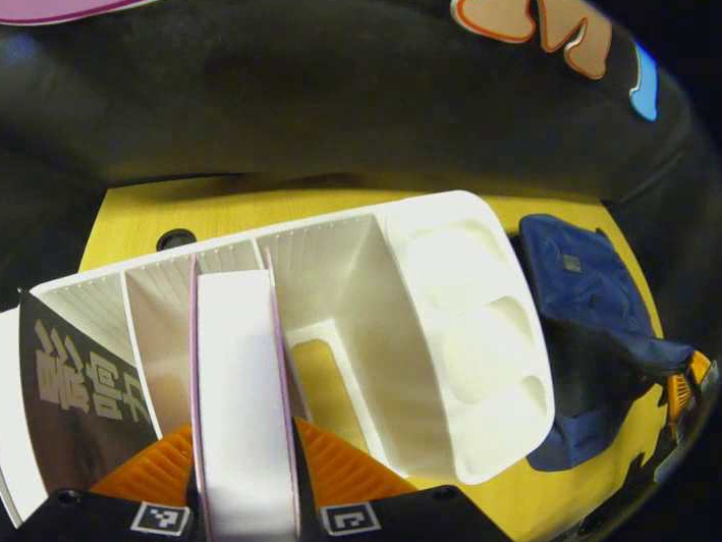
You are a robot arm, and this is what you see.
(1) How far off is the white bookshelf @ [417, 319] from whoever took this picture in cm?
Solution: Approximately 19 centimetres
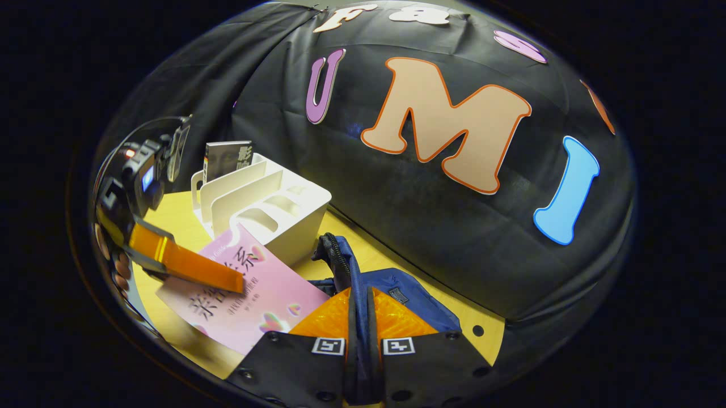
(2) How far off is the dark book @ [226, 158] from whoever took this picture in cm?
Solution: Approximately 37 centimetres
